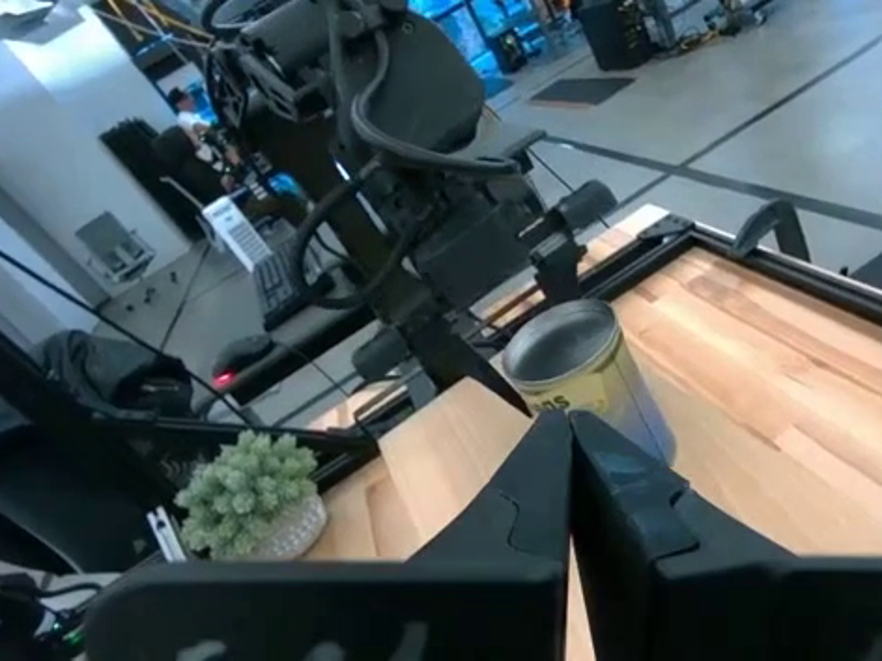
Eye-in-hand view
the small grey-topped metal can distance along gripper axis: 20.6 centimeters
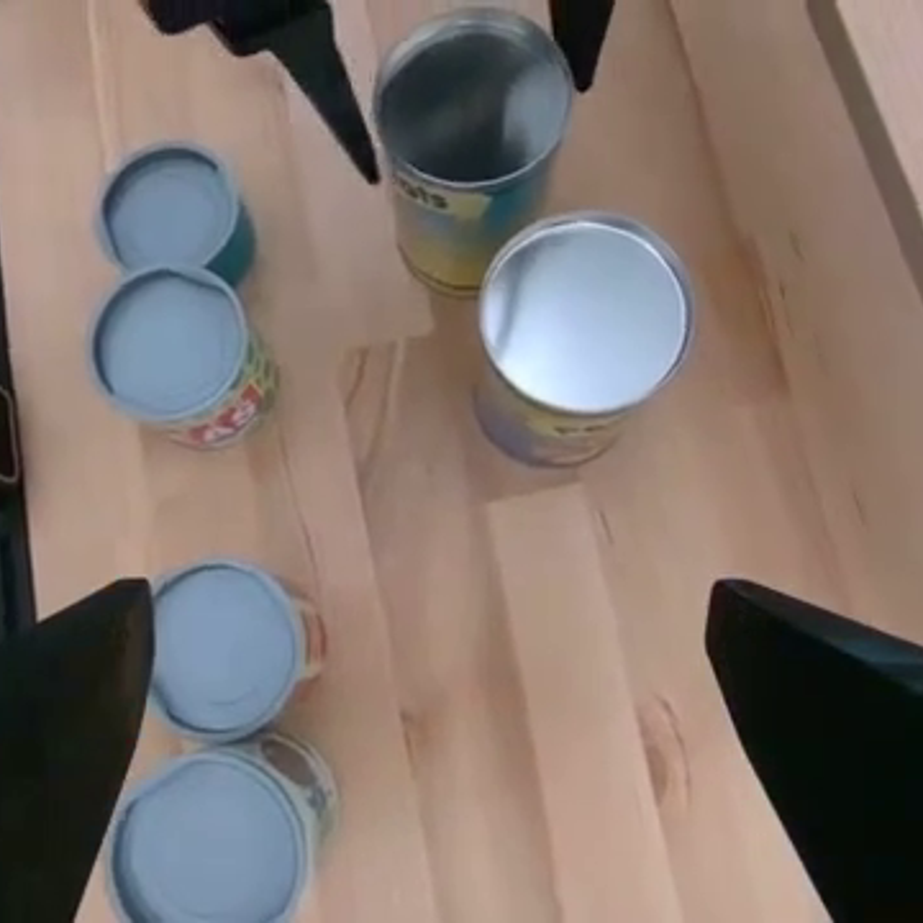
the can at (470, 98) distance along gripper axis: 21.3 centimeters
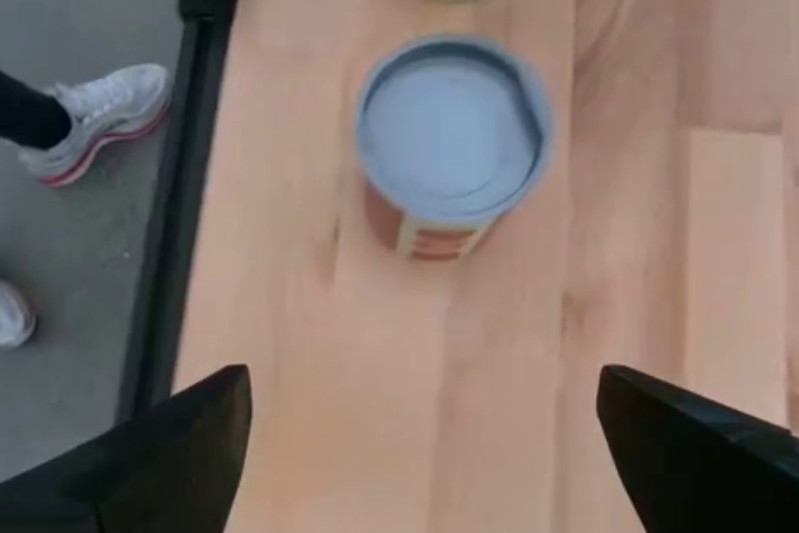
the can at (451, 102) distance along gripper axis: 10.1 centimeters
